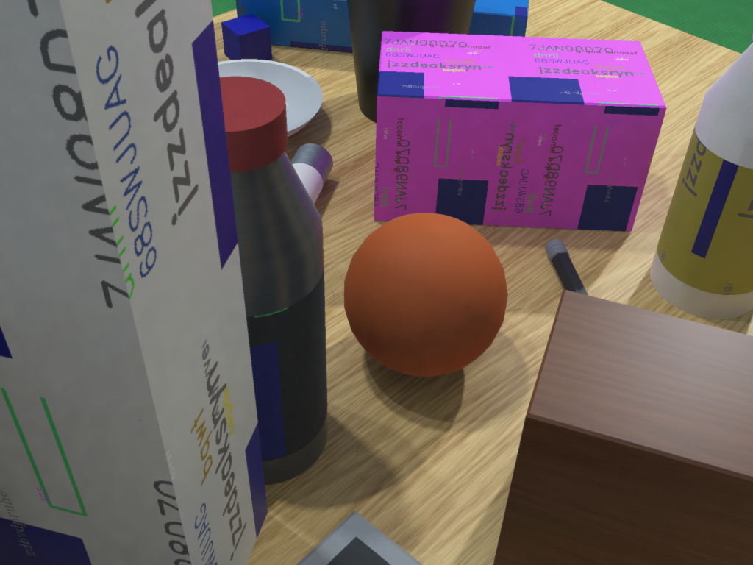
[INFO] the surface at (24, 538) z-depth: 25.5 centimeters.
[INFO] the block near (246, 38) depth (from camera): 54.5 centimeters.
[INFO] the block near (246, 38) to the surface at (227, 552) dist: 36.5 centimeters.
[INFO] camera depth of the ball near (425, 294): 31.9 centimeters.
